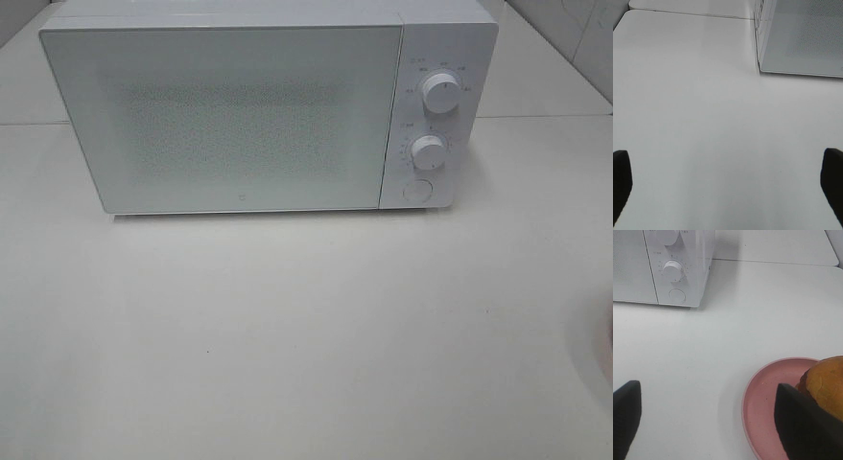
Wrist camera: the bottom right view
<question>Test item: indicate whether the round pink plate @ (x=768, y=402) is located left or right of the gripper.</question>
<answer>Right</answer>
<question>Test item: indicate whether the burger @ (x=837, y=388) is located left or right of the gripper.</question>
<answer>Right</answer>
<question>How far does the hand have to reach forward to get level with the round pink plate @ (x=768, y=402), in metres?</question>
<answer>0.210 metres</answer>
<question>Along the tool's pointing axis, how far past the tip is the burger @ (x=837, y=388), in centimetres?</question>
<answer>12.4 centimetres</answer>
